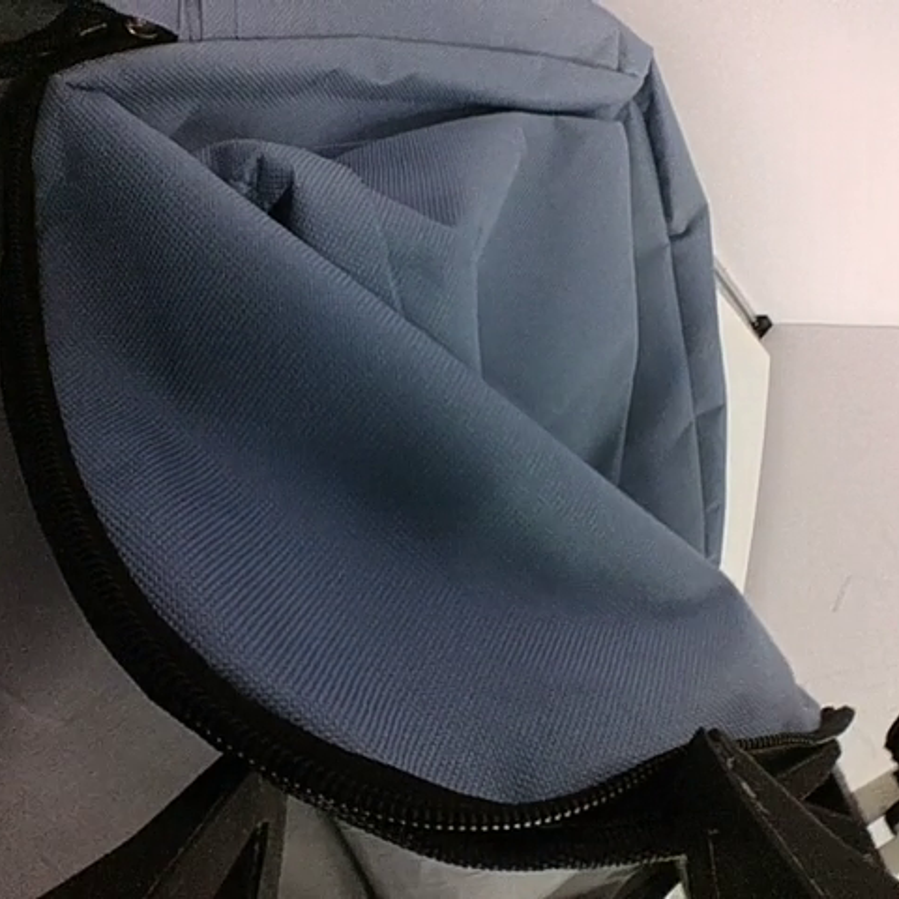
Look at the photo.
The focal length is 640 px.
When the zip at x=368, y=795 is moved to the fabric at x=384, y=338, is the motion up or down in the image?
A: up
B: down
A
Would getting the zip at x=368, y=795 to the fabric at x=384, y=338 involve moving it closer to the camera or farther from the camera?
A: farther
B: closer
A
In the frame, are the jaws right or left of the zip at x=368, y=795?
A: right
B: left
A
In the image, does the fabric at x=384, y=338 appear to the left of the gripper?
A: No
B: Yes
B
